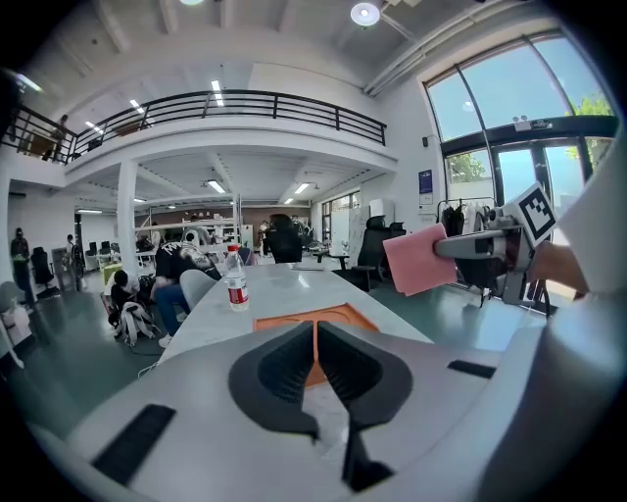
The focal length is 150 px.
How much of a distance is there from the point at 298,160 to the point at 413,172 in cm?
253.0

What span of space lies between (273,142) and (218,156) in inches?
54.93

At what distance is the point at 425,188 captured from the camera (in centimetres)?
233.8

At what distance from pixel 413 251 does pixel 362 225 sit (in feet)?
11.927

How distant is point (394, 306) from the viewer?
1.765 meters

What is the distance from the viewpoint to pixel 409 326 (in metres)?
0.364

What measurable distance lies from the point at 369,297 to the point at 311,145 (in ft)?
8.685

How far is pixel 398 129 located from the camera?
258.4 cm

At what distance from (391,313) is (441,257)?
13.29 inches

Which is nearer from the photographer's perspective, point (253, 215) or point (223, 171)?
point (223, 171)

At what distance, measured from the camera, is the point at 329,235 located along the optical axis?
5.279 meters

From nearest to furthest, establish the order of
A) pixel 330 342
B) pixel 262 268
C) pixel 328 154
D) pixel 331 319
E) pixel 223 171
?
pixel 330 342 < pixel 331 319 < pixel 262 268 < pixel 328 154 < pixel 223 171

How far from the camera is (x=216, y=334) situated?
333 mm

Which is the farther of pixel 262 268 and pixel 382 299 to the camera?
pixel 382 299

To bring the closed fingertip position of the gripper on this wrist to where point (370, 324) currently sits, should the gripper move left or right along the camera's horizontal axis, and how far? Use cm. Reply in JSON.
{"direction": "right", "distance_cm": 11.5}

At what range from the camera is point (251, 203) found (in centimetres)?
488.5

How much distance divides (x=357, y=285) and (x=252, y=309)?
1177mm

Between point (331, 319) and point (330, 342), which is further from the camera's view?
point (331, 319)

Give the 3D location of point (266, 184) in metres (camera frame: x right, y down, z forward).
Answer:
(-1.506, -2.136, 4.486)

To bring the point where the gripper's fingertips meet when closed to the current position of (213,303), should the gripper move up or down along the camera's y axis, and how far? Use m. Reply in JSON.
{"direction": "down", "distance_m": 0.155}

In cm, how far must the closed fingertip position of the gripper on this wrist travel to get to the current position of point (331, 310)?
27.5

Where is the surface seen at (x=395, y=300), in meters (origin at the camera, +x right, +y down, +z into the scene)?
(1.182, 0.725, 1.919)

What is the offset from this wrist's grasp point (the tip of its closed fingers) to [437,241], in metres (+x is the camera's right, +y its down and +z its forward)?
(0.183, -0.067, 0.079)

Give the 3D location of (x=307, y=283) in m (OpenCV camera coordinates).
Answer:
(-0.031, 0.169, 0.731)

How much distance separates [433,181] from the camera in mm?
2163

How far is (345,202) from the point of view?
4.991 meters

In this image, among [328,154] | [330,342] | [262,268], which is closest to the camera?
[330,342]
